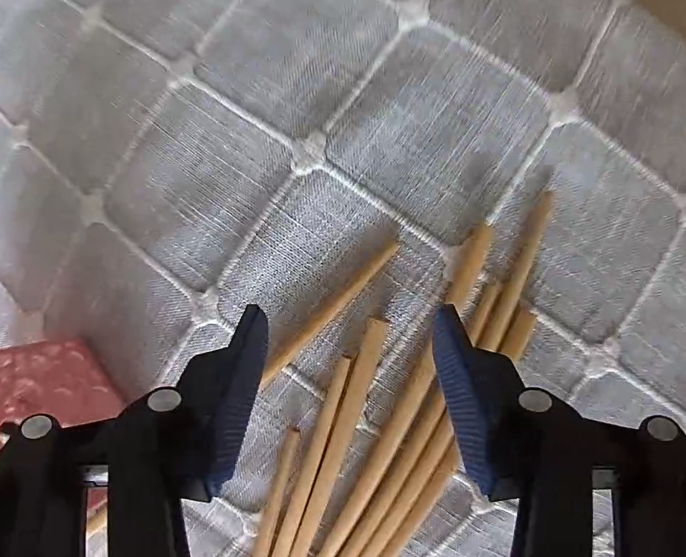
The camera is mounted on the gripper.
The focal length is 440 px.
The range from the camera to the grey quilted cloth at pixel 279,63 is 16 cm.
In the real scene, the chopsticks at pixel 388,429 and the grey quilted cloth at pixel 279,63 are separated by 15 cm, point to point.
Measured from the camera, the chopsticks at pixel 388,429 is 16 cm away.
Point 508,327 has a depth from the camera of 15 cm.
Measured from the camera, the farther of point 514,162 and point 284,504 is point 284,504.
In the real scene, point 377,129 and point 514,162 are separated by 5 cm, point to point.
A string stretched from point 508,327 to point 72,87 would measure 22 cm.
Point 629,239 lies at roughly 14 cm from the camera.
